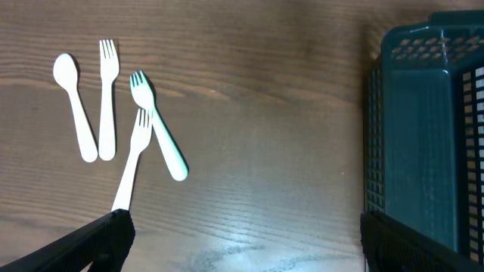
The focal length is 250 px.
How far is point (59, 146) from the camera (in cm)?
34.2
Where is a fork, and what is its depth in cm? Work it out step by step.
Position in the image: (110, 63)
Opposite edges: (109, 40), (109, 159)
Size in pixels = 159 - 40 = 119 px
Actual size ≈ 16.8 cm
Distance from the camera = focal length · actual size / size in pixels = 250 · 16.8 / 119 = 35.3 cm
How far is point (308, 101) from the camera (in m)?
0.31
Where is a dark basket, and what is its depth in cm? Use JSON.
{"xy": [424, 100], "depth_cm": 29.4}
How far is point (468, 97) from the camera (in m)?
0.27
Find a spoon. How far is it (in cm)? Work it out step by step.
Position in the image: (64, 70)
Opposite edges: (59, 55), (94, 160)
Size in pixels = √((94 - 59)² + (160 - 55)²) = 111 px
Actual size ≈ 16.0 cm
Distance from the camera = focal length · actual size / size in pixels = 250 · 16.0 / 111 = 36.0 cm
